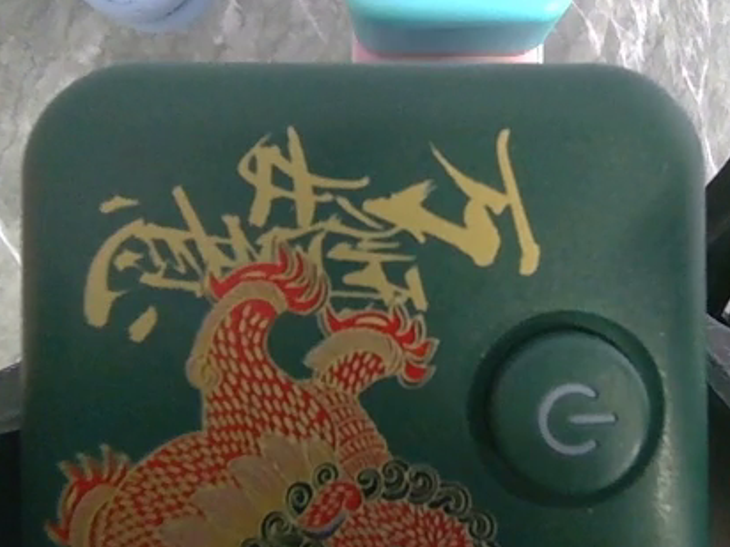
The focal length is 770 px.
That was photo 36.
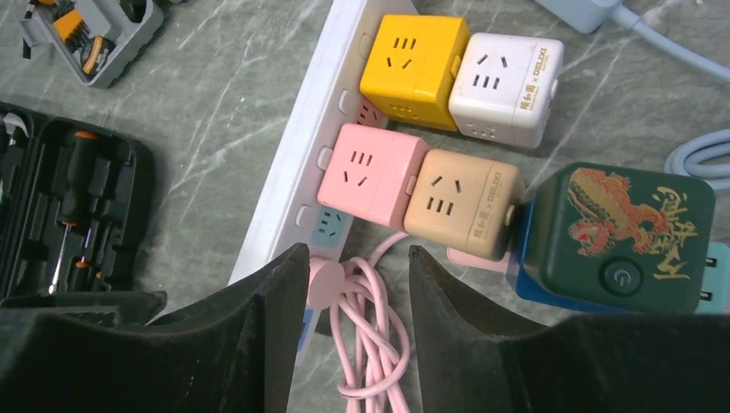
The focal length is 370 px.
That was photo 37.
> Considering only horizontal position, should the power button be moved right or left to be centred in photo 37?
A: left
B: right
A
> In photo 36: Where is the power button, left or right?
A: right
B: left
A
